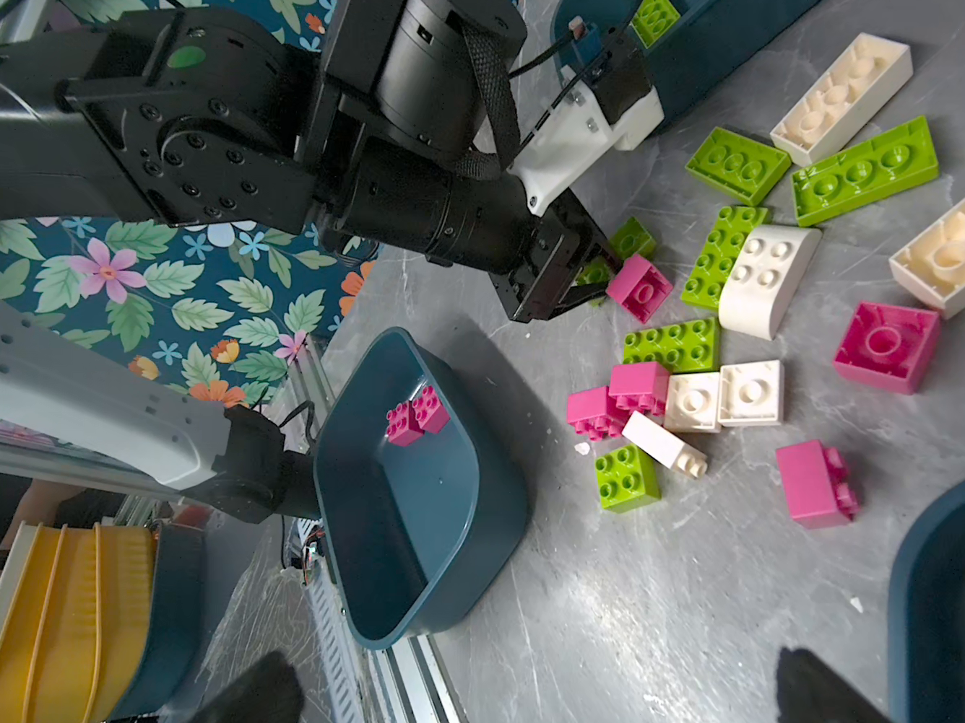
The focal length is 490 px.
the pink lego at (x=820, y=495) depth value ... 0.212 metres
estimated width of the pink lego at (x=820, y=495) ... 0.027 metres
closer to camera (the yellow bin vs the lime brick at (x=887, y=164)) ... the lime brick
